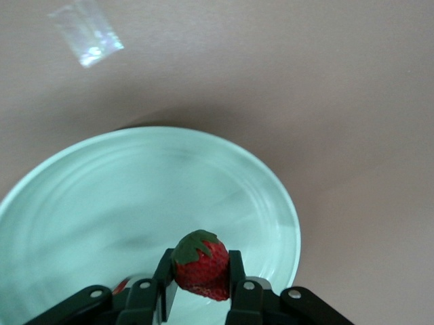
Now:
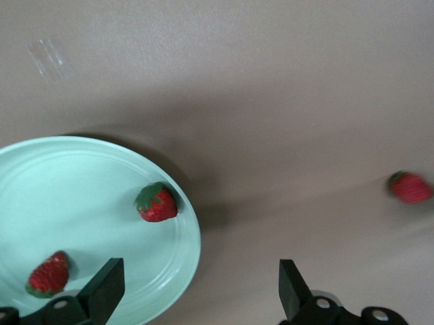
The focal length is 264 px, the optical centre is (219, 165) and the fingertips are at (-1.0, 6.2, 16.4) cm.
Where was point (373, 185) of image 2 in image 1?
out of view
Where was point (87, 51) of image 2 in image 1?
[130, 14]
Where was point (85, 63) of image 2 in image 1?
[131, 31]
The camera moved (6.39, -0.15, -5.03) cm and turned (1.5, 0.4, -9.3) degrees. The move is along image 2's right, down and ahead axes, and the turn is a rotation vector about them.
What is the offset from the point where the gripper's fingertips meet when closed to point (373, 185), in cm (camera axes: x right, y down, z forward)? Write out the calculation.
Match in image 1: out of view, so can't triangulate
Depth ~ 28.4 cm
Right of the camera ~ 16.8 cm
Down from the camera ~ 2.2 cm
From the fingertips = (right, down, depth) - fingertips = (16.8, 2.2, 28.4) - (-1.0, 6.2, 16.4) = (17.8, -4.0, 12.0) cm
Would the fingertips close on that exact spot? no
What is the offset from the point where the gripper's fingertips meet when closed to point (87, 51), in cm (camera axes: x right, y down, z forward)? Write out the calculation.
Match in image 1: (130, 14)
Lens distortion: small
Corrected for the turn = (130, 14) rotated by (-1.5, -0.4, 9.3) degrees = (154, 10)
Parallax in x = 154 - 87 = 67 px
Pixels from centre = 154 - 219 = -65 px
Depth = (focal length * move right - pixels from centre * move ahead) / parallax = (264 * 6.39 - (-65) * (-5.03)) / 67 = (1686.96 - 326.95) / 67 = 1360.01 / 67 = 20.3 cm
Right of the camera ~ -10.3 cm
Down from the camera ~ -8.9 cm
From the fingertips = (right, down, depth) - fingertips = (-10.3, -8.9, 20.3) - (-1.0, 6.2, 16.4) = (-9.3, -15.1, 3.9) cm
Would the fingertips close on that exact spot? no
